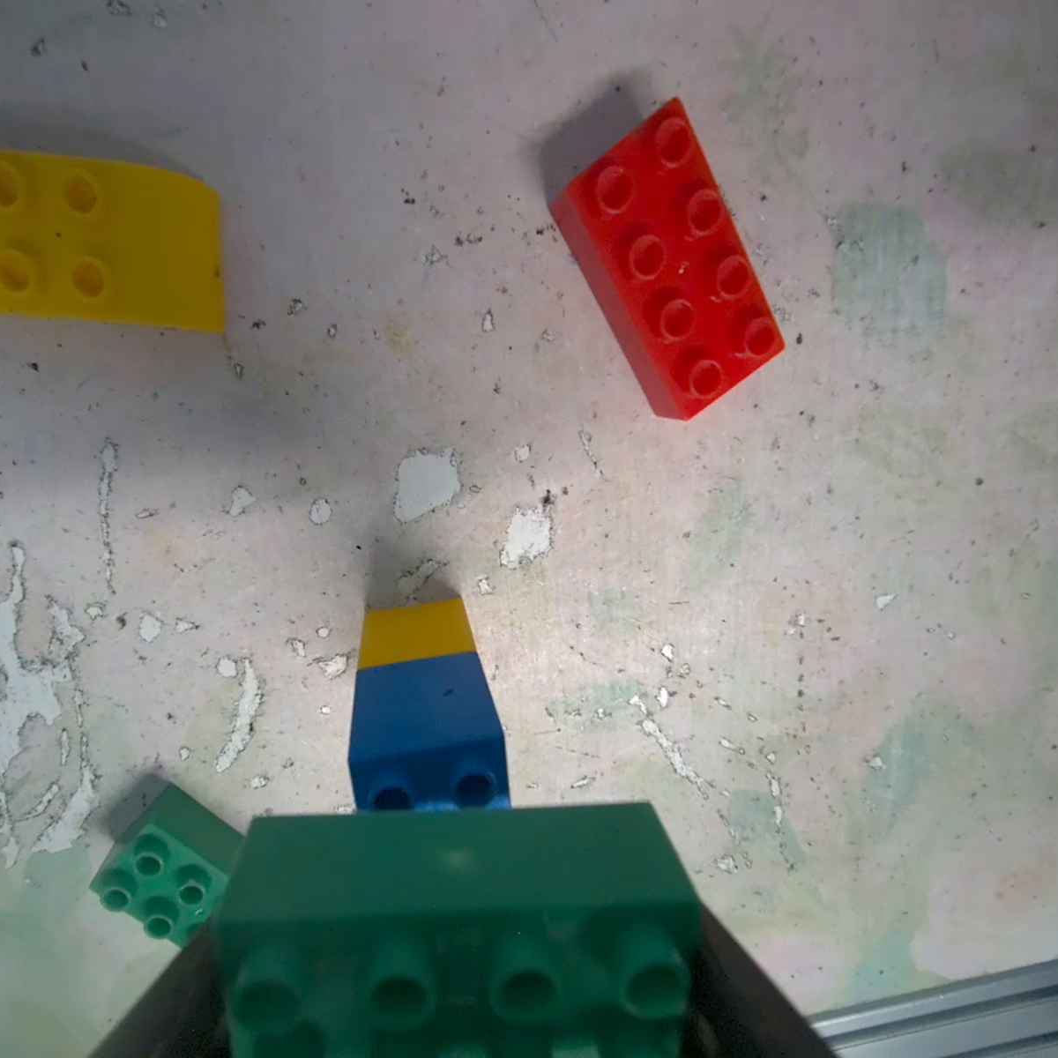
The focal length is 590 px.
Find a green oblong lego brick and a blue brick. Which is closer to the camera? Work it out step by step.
Green oblong lego brick: at (457, 915), depth ≈ 6.6 cm
Blue brick: at (423, 724), depth ≈ 13.4 cm
Compare the depths: 6.6 < 13.4
Answer: green oblong lego brick
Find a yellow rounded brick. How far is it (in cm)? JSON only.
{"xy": [79, 239], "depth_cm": 13.8}
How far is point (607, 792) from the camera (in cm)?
21.7
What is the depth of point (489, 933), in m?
0.067
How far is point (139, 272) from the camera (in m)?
0.142
